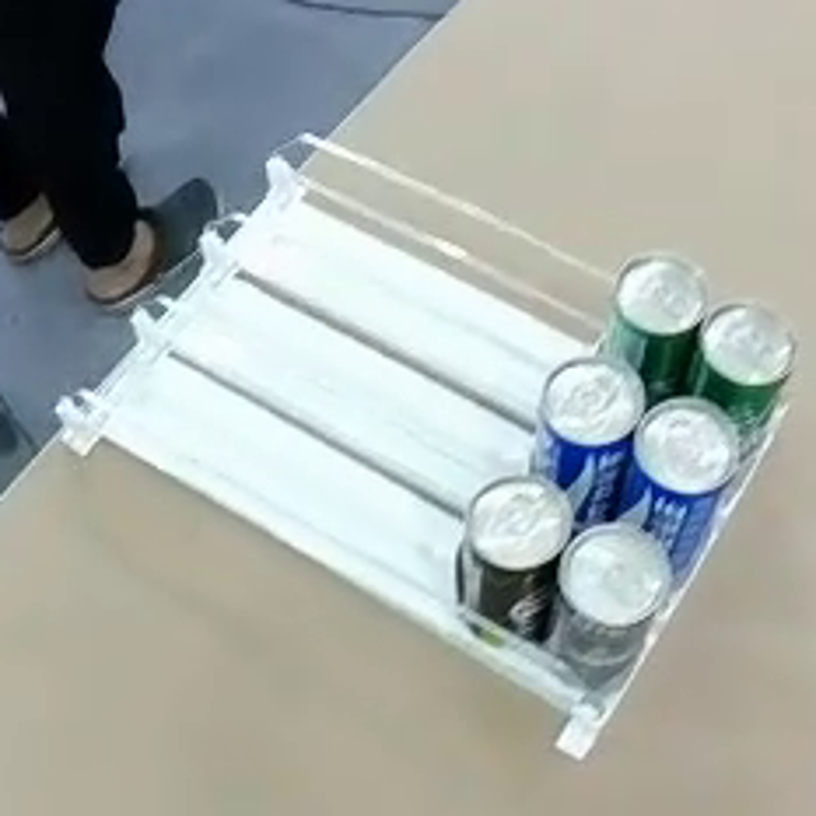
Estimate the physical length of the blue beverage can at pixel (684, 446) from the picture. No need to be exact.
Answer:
about 7 cm
